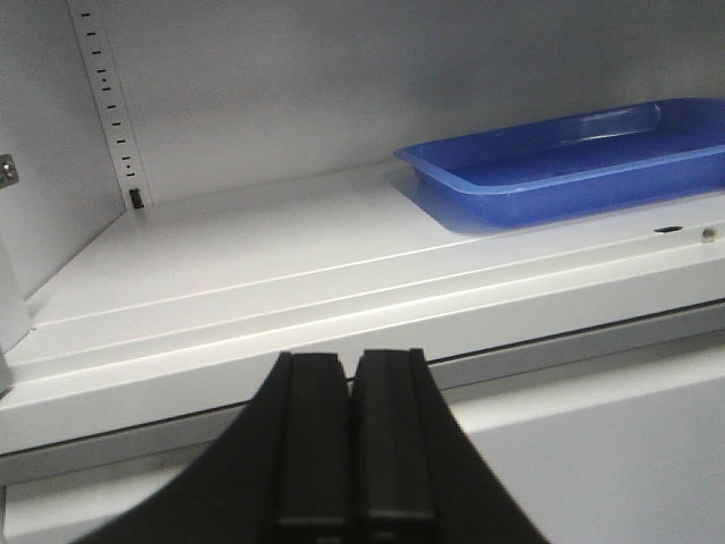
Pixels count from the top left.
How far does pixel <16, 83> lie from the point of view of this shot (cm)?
The camera is 44.5cm from pixel <16, 83>.
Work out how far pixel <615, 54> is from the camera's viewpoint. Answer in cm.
The camera is 72.0cm from pixel <615, 54>.
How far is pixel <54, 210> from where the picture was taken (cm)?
The depth is 46.9cm.
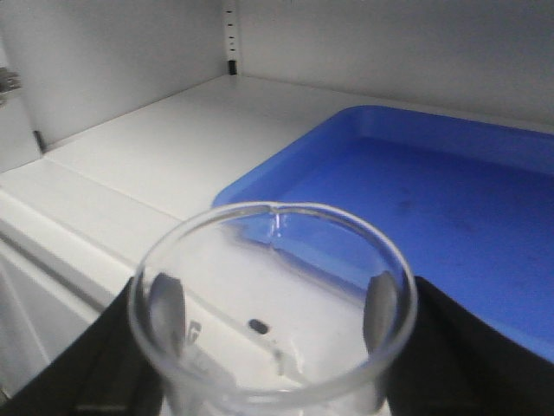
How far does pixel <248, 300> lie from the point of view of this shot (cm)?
The camera is 21.1cm from pixel <248, 300>.
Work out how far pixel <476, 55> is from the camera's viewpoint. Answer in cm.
The camera is 51.3cm from pixel <476, 55>.
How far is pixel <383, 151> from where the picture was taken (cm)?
The depth is 45.8cm.
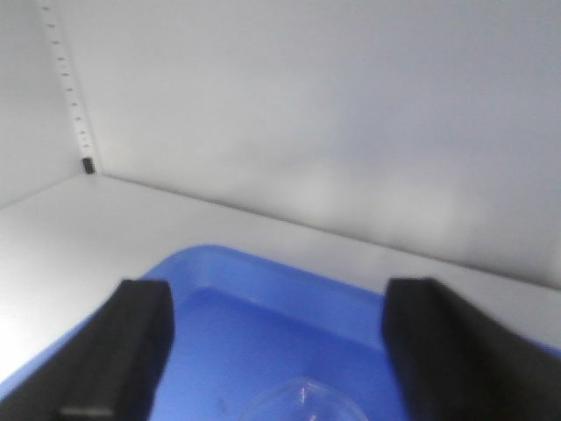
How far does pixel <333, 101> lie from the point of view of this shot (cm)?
The camera is 39.7cm from pixel <333, 101>.
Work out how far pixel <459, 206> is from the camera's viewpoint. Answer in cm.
The camera is 37.9cm from pixel <459, 206>.
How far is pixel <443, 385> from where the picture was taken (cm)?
The depth is 7.3cm.
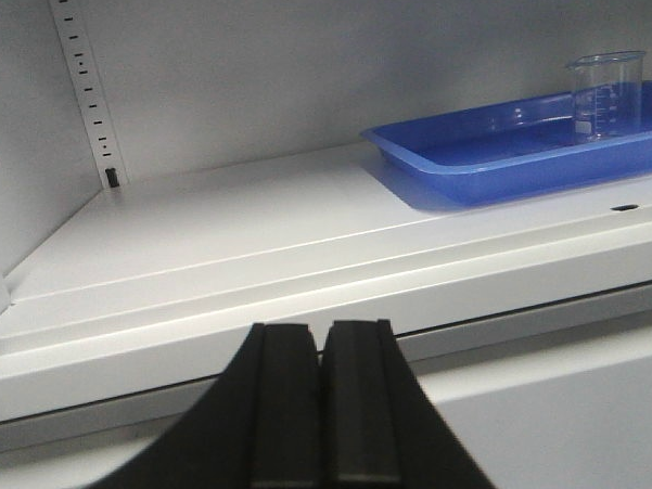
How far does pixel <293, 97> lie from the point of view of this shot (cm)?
The camera is 67.2cm from pixel <293, 97>.
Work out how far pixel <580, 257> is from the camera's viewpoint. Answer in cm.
The camera is 29.2cm from pixel <580, 257>.
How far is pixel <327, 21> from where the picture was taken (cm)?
The depth is 65.2cm.
